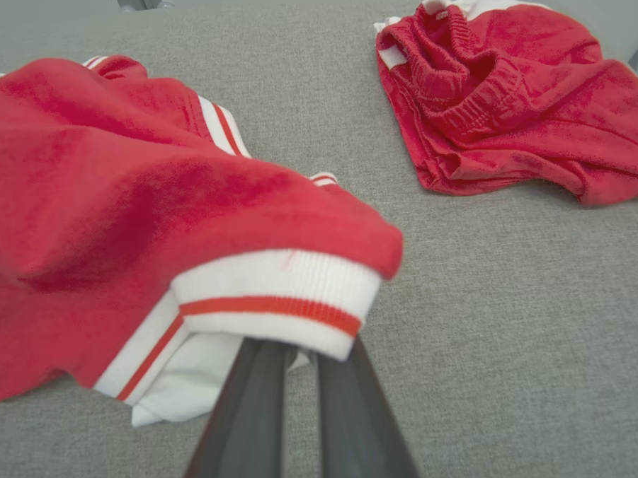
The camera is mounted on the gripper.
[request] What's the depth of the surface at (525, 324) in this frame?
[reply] About 17.8 cm
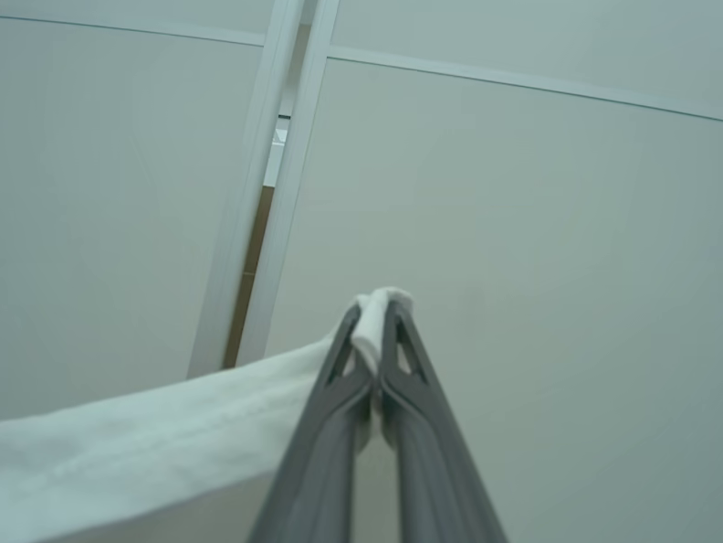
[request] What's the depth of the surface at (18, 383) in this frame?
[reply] About 55.7 cm
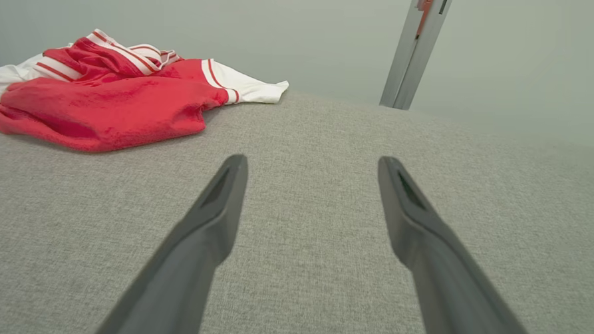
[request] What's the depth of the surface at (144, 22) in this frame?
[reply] About 70.5 cm
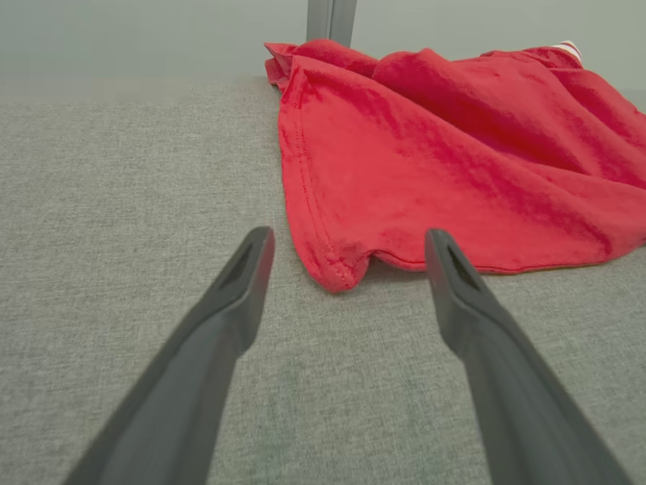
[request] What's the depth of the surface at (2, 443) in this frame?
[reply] About 12.7 cm
